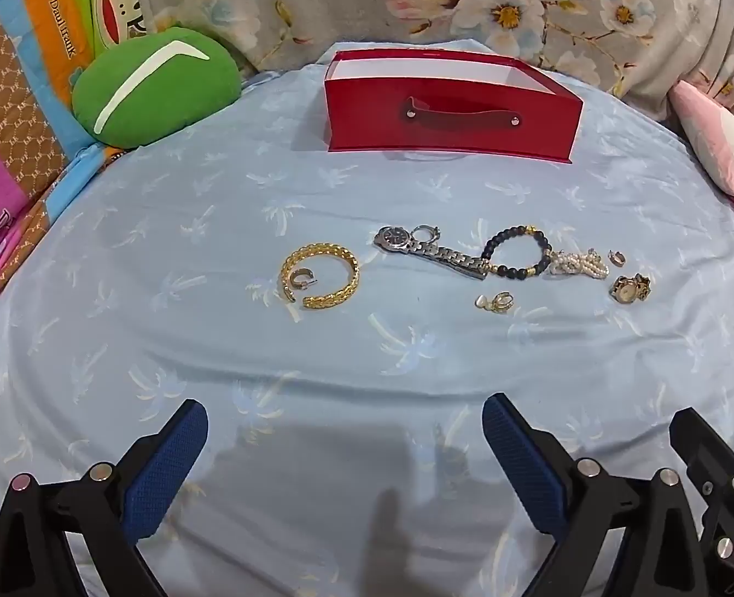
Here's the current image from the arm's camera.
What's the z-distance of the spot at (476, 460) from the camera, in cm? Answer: 15.9 cm
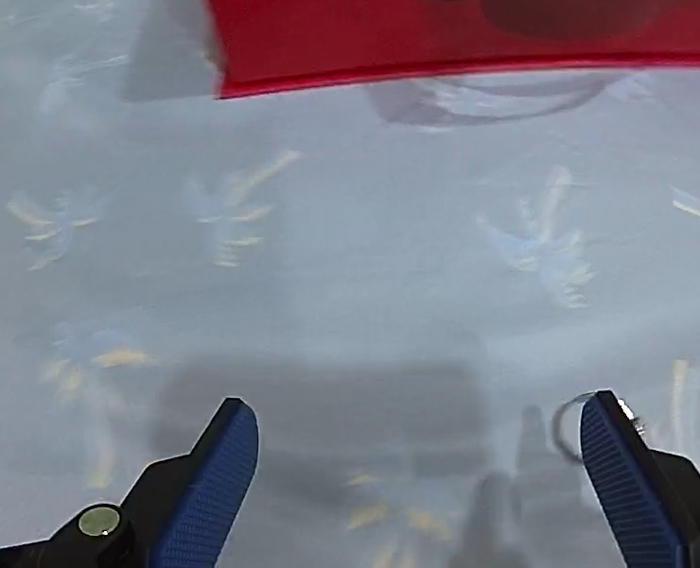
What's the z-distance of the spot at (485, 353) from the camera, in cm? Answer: 16.5 cm
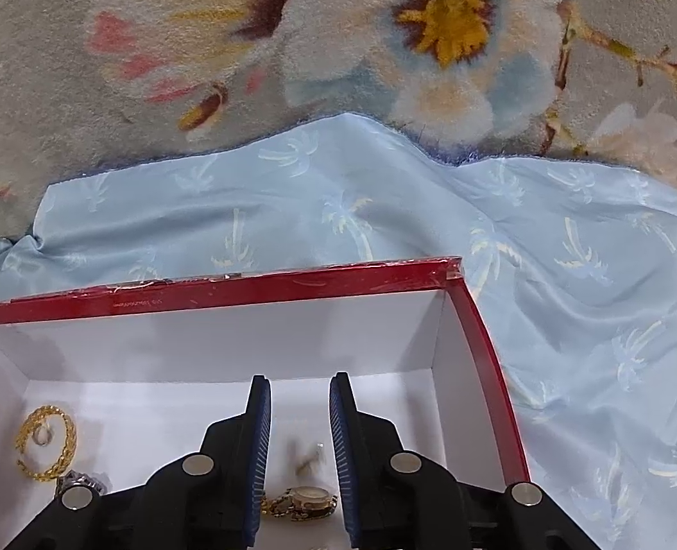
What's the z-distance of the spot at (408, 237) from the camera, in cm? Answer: 25.2 cm
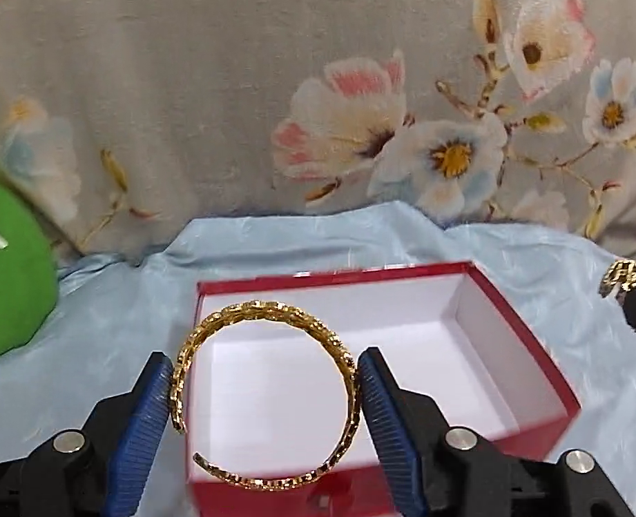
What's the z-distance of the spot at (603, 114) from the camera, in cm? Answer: 54.9 cm
